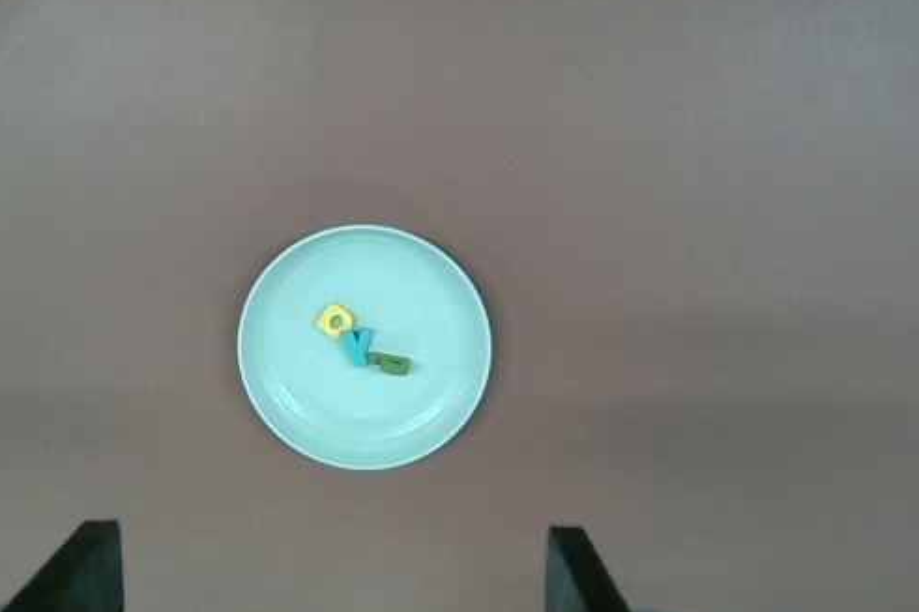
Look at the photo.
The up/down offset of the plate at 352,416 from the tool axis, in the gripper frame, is 0.105 m down.
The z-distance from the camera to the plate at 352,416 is 0.601 m.
